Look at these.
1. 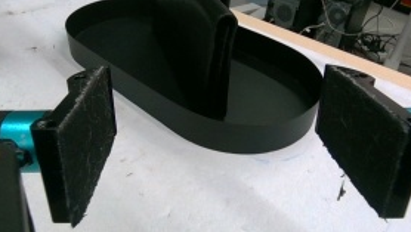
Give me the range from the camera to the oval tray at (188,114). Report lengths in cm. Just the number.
23.9
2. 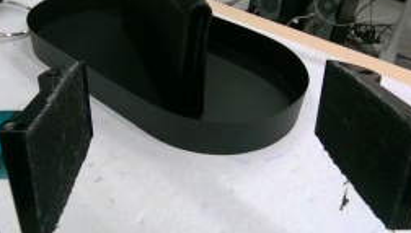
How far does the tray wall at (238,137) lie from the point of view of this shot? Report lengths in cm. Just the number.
24.5
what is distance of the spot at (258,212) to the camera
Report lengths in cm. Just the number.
21.8
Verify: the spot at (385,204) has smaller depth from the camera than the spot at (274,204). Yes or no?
Yes.
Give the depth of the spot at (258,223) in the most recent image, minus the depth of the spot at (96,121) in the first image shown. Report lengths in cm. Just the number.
11.5
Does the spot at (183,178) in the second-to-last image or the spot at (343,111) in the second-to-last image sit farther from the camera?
spot at (183,178) in the second-to-last image
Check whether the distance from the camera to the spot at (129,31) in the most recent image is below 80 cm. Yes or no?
Yes.
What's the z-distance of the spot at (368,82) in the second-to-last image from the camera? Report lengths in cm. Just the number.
9.9
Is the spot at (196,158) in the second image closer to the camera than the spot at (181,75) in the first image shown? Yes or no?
Yes.
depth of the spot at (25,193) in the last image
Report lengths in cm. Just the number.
7.6
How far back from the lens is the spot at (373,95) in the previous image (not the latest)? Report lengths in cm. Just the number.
8.8
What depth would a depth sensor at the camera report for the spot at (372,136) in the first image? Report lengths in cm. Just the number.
8.7
